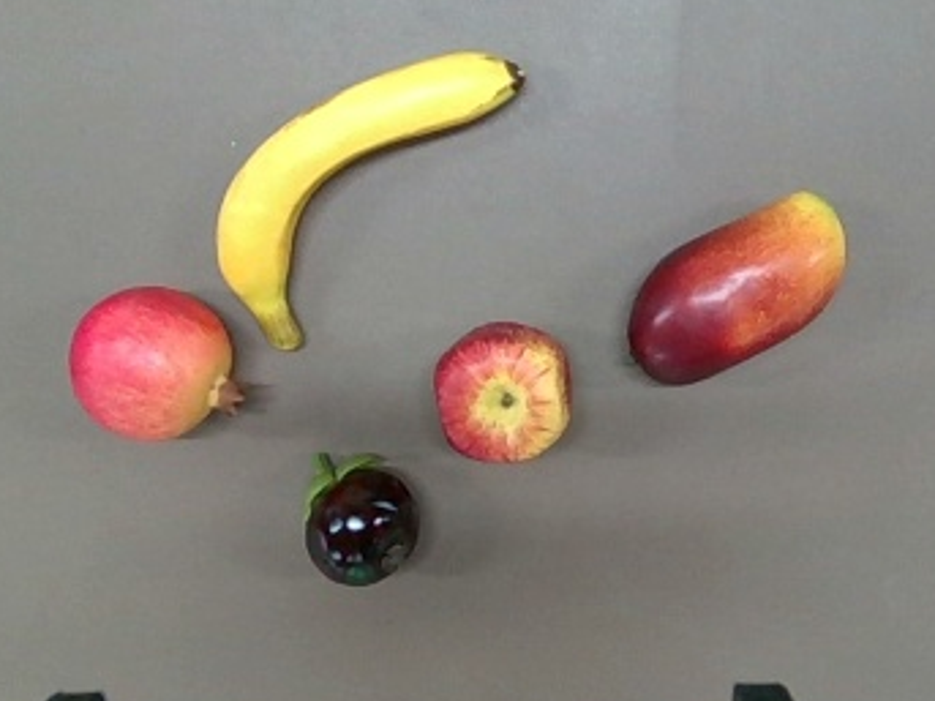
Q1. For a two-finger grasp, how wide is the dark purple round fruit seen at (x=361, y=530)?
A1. About 5.7 centimeters across.

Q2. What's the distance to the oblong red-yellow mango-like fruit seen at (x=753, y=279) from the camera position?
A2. That's 50.1 centimeters.

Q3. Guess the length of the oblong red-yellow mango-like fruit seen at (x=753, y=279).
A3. Roughly 11.5 centimeters.

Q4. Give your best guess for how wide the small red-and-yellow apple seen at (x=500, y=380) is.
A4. Something like 6.3 centimeters.

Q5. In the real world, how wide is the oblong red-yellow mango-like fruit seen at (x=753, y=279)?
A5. I'd put it at 6.2 centimeters.

